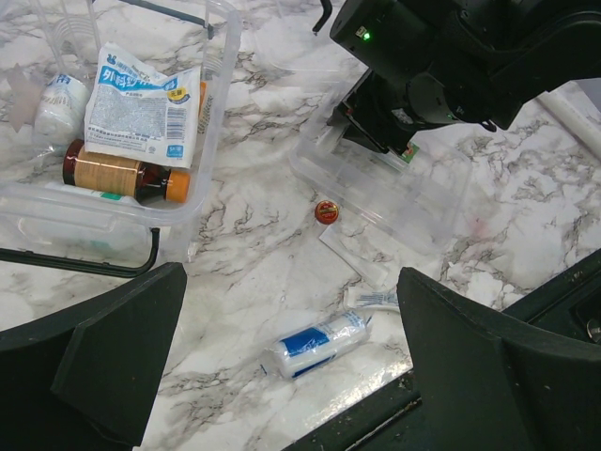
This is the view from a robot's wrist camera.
<question>Relative to the gripper in the camera image, which side does the brown bottle at pixel (122, 176) occupy, left or right?</question>
<answer>left</answer>
<question>Turning the image 90 degrees clockwise, in which half would the white packet at pixel (141, 112) land, bottom or top?</question>
<answer>top</answer>
